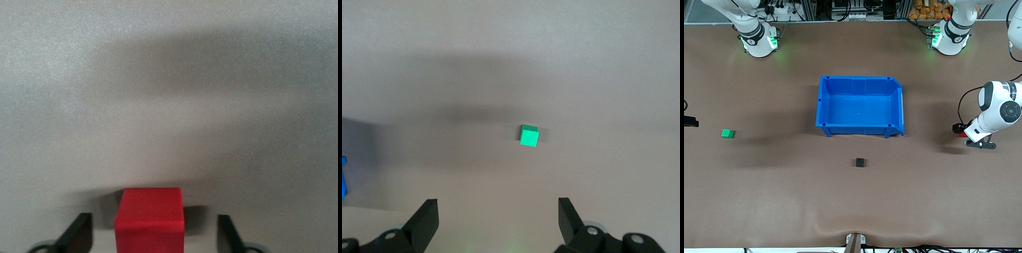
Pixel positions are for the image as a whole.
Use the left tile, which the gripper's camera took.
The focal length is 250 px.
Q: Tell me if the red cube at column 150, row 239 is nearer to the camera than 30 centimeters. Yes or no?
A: Yes
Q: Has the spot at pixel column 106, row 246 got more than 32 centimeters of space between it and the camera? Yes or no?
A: No
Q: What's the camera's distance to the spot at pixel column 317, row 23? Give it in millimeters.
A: 129 millimeters
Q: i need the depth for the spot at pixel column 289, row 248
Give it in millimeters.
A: 165 millimeters
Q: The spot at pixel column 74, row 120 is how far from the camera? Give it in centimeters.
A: 14.4 centimeters
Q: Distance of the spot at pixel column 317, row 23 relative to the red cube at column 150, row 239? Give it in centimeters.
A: 14.1 centimeters
